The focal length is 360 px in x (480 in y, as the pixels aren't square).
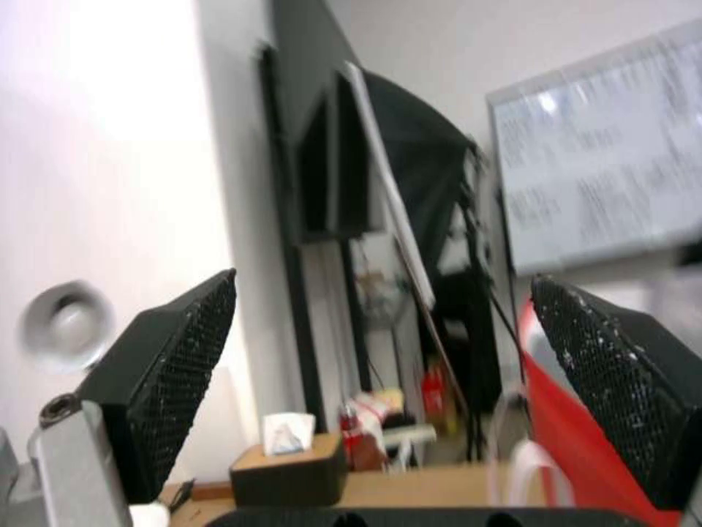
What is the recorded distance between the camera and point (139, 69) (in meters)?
0.83

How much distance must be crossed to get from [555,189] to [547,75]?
52.9 cm

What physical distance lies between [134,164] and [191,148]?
15.7 centimetres

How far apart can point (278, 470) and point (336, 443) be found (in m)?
0.12

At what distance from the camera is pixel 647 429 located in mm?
77

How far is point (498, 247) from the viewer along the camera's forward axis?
2390mm

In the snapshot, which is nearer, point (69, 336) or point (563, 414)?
point (563, 414)

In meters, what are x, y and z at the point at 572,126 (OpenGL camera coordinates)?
(1.343, 0.639, -2.143)

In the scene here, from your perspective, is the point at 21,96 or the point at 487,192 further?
the point at 487,192

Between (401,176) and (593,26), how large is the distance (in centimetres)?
176.4

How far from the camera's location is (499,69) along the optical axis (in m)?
2.29

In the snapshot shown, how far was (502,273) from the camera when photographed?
7.856 feet

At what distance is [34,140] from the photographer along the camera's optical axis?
0.90 meters

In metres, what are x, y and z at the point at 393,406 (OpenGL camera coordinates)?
(0.154, -0.381, -1.291)

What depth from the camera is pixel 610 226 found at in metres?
2.14

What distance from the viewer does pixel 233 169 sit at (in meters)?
0.90

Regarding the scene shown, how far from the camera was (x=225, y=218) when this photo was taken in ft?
2.77

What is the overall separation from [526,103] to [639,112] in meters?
0.62

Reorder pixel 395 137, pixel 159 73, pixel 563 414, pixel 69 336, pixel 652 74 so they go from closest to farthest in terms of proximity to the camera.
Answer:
pixel 563 414, pixel 69 336, pixel 159 73, pixel 395 137, pixel 652 74

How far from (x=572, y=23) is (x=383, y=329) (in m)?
1.83

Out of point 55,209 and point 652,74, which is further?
point 652,74

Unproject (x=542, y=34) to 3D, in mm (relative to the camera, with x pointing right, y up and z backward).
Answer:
(1204, 1094, -2210)

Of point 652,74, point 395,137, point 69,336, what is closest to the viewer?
point 69,336
